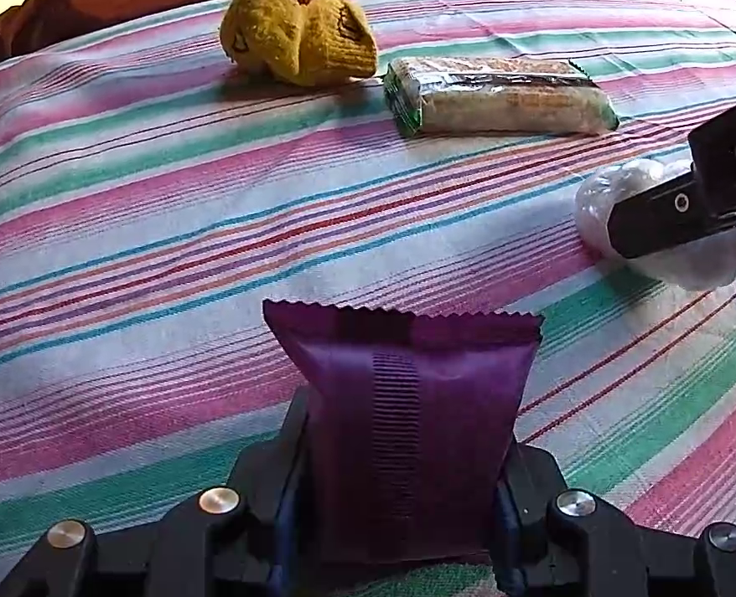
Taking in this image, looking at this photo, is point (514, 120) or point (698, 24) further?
point (698, 24)

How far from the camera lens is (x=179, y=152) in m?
0.197

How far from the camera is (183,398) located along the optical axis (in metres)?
0.127

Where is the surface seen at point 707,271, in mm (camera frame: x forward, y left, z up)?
(132, -103, 7)

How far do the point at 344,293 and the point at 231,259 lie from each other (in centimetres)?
3.9

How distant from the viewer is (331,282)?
0.155m

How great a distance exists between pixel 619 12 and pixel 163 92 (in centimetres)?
37.4

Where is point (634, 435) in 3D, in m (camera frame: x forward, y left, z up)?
(0.122, -0.071, -0.038)

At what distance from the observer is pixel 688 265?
13.5 centimetres

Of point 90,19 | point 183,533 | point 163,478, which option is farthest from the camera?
point 90,19

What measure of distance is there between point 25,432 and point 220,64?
21.2 centimetres

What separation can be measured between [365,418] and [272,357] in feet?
0.196

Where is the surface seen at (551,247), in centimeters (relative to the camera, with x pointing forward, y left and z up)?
(16.9, -6.3, 1.7)

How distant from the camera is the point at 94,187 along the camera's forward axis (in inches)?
7.18

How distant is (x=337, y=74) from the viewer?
22.5cm

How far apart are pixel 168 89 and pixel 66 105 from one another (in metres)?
0.060

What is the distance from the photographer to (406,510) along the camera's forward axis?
86 mm

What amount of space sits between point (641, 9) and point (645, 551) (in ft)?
1.568

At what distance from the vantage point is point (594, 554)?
0.063 m

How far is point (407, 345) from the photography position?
0.285ft

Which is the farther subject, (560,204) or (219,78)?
(219,78)

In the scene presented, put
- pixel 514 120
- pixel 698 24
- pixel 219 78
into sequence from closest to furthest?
pixel 514 120 → pixel 219 78 → pixel 698 24
